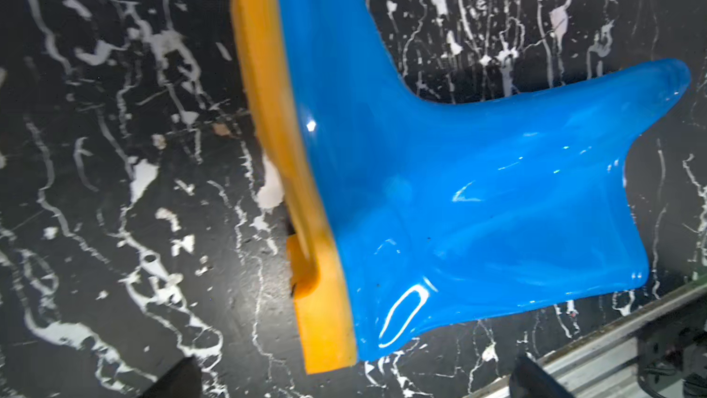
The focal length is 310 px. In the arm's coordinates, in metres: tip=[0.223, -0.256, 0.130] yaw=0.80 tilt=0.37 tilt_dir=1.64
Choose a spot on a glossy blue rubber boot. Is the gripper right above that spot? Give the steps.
Glossy blue rubber boot: pixel (474, 198)
Where the gripper would land: (329, 293)
Gap right in the image ≈ 0.109 m
Gap up in the image ≈ 0.025 m
Image right, in the arm's axes = (cos(yaw), sin(yaw)) = (cos(0.80), sin(0.80)) = (0.697, 0.717)
Image up, in the arm's axes = (-sin(yaw), cos(yaw)) = (-0.717, 0.697)
Move = gap right × image right + gap up × image up = 0.109 × (0.697, 0.717) + 0.025 × (-0.717, 0.697) = (0.058, 0.096) m
Goal = tip + move = (0.223, -0.256) + (0.058, 0.096) = (0.281, -0.160) m
Length of the move = √(0.058² + 0.096²) = 0.112 m
Lined up (within 0.02 m)? 0.112 ≥ 0.02, so no
